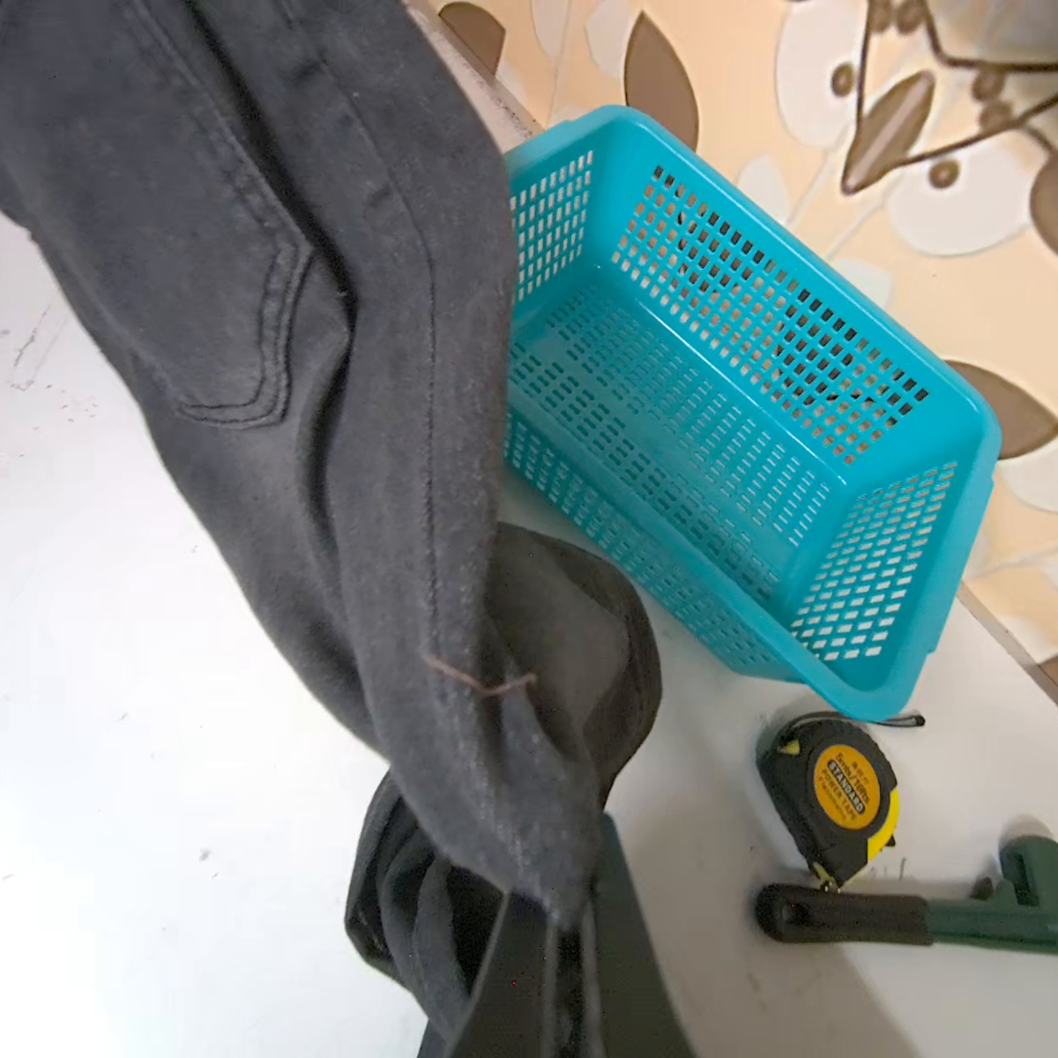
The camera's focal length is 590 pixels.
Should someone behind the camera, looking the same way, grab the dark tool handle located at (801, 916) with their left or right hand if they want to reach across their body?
left

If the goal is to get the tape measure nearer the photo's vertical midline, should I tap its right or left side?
right

